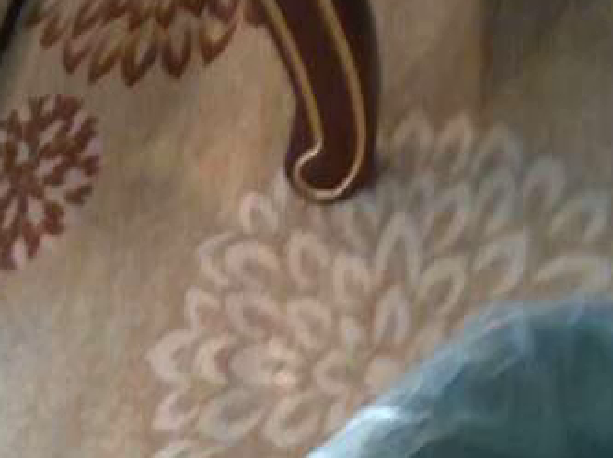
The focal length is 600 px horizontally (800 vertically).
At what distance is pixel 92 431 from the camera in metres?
0.527

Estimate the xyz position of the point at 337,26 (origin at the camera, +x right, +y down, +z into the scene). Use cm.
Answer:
(2.1, -11.2, 46.4)

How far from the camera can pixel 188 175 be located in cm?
64.9

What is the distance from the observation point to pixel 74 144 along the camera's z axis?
0.718 meters

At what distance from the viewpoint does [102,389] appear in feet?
1.792

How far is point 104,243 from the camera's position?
63.3cm

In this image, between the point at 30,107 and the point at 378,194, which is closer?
the point at 378,194

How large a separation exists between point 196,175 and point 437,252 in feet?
0.865

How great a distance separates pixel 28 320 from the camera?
1.991ft

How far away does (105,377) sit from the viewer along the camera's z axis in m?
0.551

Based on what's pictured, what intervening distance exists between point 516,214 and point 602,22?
183 mm

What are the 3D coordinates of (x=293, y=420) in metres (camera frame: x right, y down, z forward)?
(-0.012, 0.120, 0.491)

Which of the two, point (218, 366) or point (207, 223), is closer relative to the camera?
point (218, 366)

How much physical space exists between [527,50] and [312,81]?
23.7cm

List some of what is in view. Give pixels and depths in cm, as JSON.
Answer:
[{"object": "curved bench leg", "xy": [302, 24], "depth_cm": 46.6}]

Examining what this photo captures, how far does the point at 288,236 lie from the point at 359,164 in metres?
0.084

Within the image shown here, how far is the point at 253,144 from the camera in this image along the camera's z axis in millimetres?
646

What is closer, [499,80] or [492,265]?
[492,265]
